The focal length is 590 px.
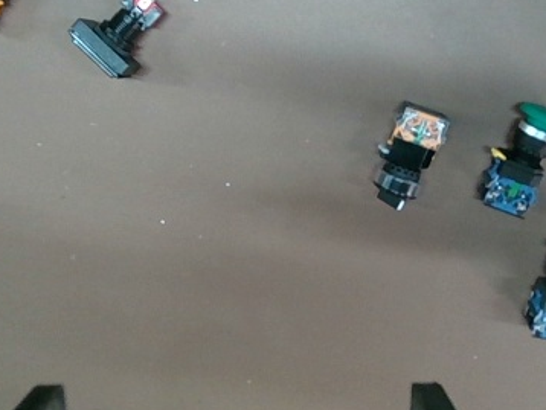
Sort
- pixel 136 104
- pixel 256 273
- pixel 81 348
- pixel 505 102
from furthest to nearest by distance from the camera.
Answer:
pixel 81 348
pixel 256 273
pixel 136 104
pixel 505 102

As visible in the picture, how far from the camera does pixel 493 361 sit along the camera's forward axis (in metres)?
0.506

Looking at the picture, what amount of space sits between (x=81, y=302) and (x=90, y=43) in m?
0.242

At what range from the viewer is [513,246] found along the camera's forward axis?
0.468 metres

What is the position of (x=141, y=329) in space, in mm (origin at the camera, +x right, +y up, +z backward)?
(-121, -115, -546)

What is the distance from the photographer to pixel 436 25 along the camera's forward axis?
41.9 centimetres

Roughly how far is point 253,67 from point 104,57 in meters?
0.111

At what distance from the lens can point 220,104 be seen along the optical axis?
1.513 ft

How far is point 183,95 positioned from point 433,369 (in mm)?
316

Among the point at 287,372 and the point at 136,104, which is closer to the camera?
the point at 136,104

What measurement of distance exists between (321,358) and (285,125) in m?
0.213

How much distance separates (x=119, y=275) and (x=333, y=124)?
0.767 feet

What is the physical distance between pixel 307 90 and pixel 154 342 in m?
0.272

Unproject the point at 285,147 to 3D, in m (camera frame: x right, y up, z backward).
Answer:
(0.010, 0.046, -0.466)

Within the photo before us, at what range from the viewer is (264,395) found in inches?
21.72

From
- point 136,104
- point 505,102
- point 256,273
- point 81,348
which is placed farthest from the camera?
point 81,348

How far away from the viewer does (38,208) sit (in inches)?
20.33

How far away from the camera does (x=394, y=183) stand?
1.432 ft

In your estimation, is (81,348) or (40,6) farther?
(81,348)

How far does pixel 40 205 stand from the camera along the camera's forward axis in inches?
20.28

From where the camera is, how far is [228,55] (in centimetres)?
44.7

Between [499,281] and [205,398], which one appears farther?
[205,398]

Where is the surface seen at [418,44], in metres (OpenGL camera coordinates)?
(0.106, 0.117, -0.426)
